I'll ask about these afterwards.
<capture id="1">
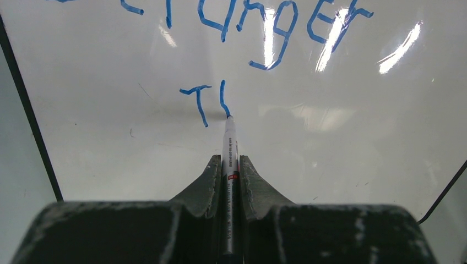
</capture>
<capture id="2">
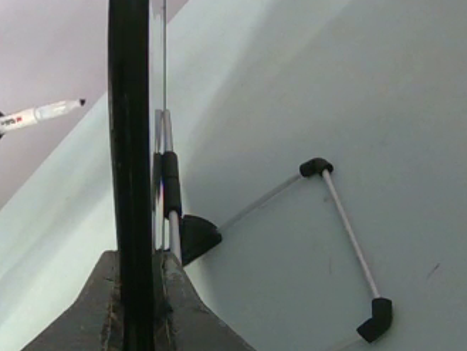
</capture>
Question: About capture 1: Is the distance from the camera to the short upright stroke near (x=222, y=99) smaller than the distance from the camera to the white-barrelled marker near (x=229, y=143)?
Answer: No

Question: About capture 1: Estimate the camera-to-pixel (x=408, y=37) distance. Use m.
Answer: 0.181 metres

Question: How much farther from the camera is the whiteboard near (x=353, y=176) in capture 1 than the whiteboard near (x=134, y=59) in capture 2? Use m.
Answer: 0.163 metres

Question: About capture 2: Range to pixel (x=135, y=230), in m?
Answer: 0.100 metres

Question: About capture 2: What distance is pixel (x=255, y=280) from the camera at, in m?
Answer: 0.435 metres

